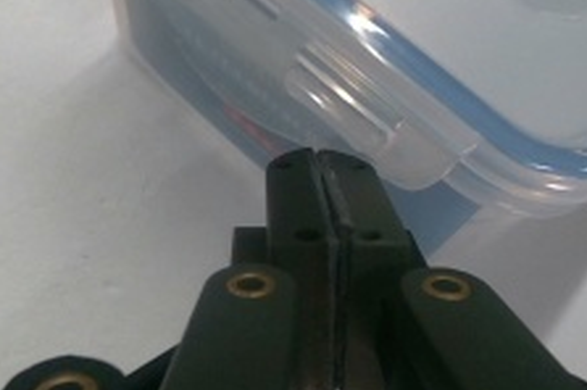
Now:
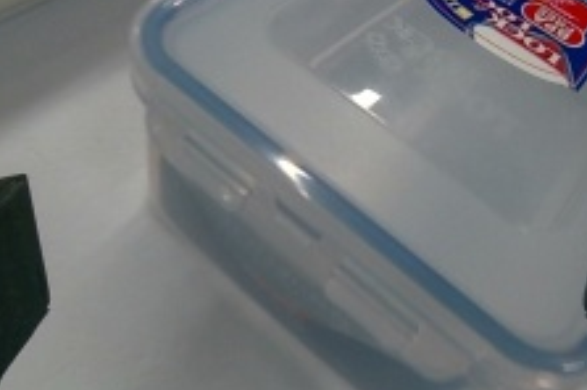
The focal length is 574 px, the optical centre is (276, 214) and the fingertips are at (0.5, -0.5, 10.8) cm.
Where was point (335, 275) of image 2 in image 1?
[296, 64]
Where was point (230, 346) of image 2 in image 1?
[205, 192]
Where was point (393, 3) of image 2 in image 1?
out of view
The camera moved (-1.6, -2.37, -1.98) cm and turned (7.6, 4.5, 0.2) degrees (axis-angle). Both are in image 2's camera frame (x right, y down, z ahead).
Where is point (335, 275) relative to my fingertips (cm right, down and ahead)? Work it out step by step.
In image 1: (296, 64)
Lens distortion: small
With the camera's turn undone = (296, 64) rotated by (-7.6, -4.5, -0.2) degrees = (251, 143)
Parallax in y = 143 - 275 = -132 px
Pixels from centre = 143 - 214 = -71 px
Depth = (focal length * move down - pixels from centre * move ahead) / parallax = (574 * (-2.37) - (-71) * (-1.98)) / (-132) = (-1360.38 - 140.58) / (-132) = -1500.96 / (-132) = 11.4 cm
Right of the camera = (x - centre x) * depth / focal length = (335 - 276) * 11.4 / 574 = 1.2 cm
Down from the camera = (y - centre y) * depth / focal length = (275 - 214) * 11.4 / 574 = 1.2 cm
Offset = (right, down, depth) - fingertips = (1.2, 1.2, 11.4) - (0.5, -0.5, 10.8) = (0.7, 1.7, 0.6) cm
Is that point where the fingertips would close? maybe
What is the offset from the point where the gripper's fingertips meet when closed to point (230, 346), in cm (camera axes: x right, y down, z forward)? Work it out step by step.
In image 1: (205, 192)
Lens distortion: small
With the camera's turn undone = (205, 192) rotated by (-7.6, -4.5, -0.2) degrees = (158, 269)
Parallax in y = 269 - 346 = -77 px
Pixels from centre = 269 - 214 = 55 px
Depth = (focal length * move down - pixels from centre * move ahead) / parallax = (574 * (-2.37) - 55 * (-1.98)) / (-77) = (-1360.38 - (-108.9)) / (-77) = -1251.48 / (-77) = 16.3 cm
Right of the camera = (x - centre x) * depth / focal length = (230 - 276) * 16.3 / 574 = -1.3 cm
Down from the camera = (y - centre y) * depth / focal length = (346 - 214) * 16.3 / 574 = 3.7 cm
Offset = (right, down, depth) - fingertips = (-1.3, 3.7, 16.3) - (0.5, -0.5, 10.8) = (-1.8, 4.2, 5.5) cm
Is that point where the fingertips would close? no
